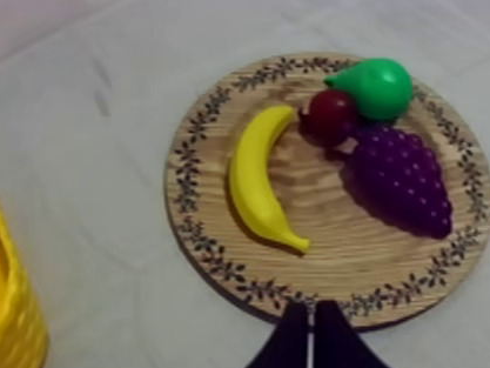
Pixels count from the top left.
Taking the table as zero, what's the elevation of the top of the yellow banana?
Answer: 3.8 centimeters.
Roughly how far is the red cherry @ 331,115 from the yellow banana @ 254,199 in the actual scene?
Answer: 11.7 centimeters.
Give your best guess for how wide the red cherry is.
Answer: 4.8 centimeters.
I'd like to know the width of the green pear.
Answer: 6.8 centimeters.
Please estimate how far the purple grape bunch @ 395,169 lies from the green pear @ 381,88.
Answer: 9.4 centimeters.
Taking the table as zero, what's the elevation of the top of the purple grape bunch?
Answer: 5.3 centimeters.
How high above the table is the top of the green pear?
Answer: 6.5 centimeters.
